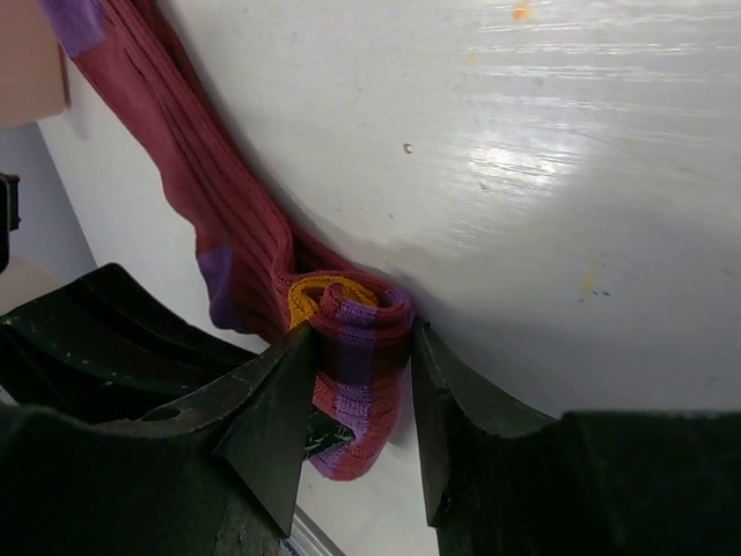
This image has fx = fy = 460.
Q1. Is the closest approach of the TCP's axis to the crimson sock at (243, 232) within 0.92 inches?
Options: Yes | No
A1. No

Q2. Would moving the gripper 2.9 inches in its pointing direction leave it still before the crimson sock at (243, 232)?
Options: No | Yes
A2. No

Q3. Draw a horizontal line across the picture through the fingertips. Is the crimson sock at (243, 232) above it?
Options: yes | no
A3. yes

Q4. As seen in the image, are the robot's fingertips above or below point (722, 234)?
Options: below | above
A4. below

